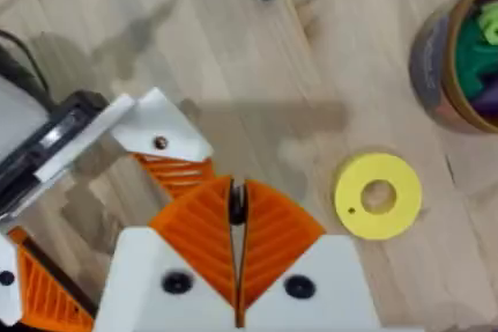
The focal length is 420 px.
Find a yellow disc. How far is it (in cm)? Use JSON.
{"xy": [373, 224], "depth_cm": 43.1}
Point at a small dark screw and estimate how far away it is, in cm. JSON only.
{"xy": [6, 278], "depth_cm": 26.6}
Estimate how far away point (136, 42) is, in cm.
41.7
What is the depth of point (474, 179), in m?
0.442
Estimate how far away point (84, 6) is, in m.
0.412
